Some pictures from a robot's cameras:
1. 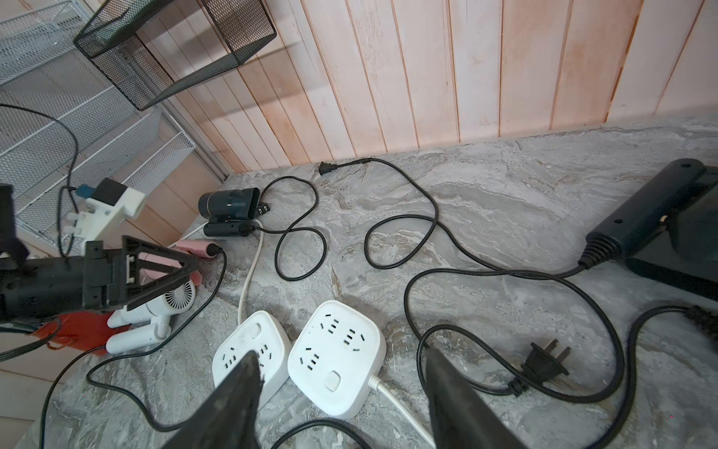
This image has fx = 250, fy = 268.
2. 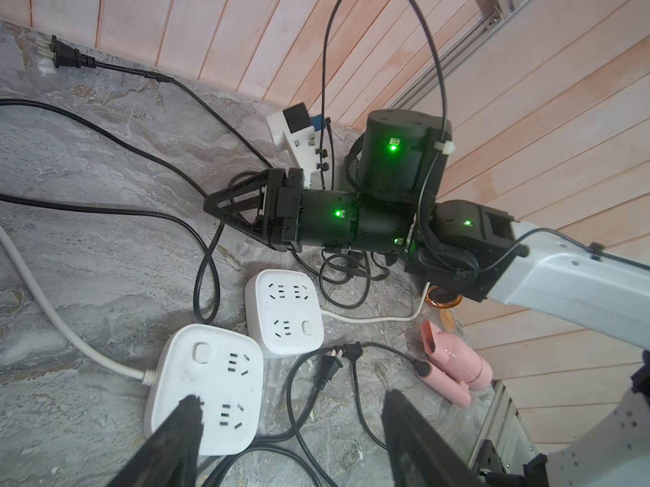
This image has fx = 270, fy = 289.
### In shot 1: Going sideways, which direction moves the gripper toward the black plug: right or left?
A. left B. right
B.

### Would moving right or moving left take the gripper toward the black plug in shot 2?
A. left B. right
A.

